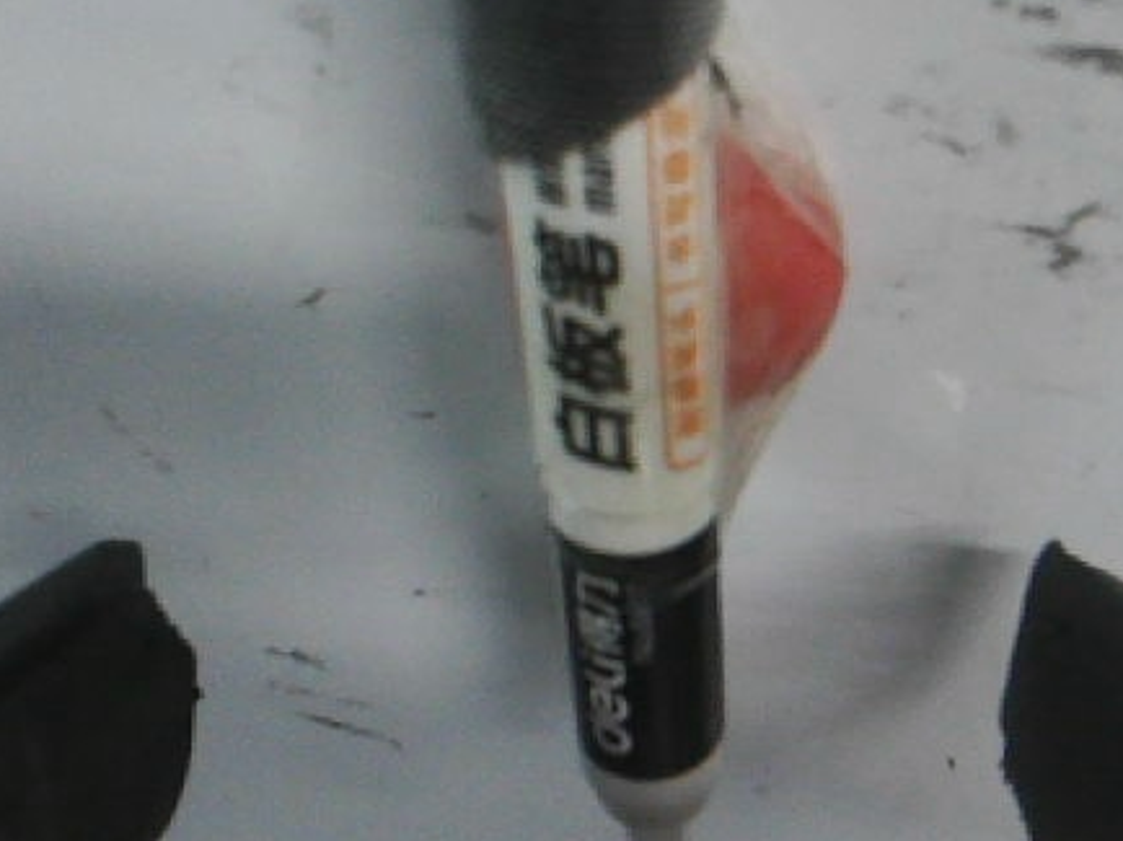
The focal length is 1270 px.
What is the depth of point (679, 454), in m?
0.10
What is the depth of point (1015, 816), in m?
0.16
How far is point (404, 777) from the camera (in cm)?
17.0
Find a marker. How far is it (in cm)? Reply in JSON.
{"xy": [614, 241], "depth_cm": 8.7}
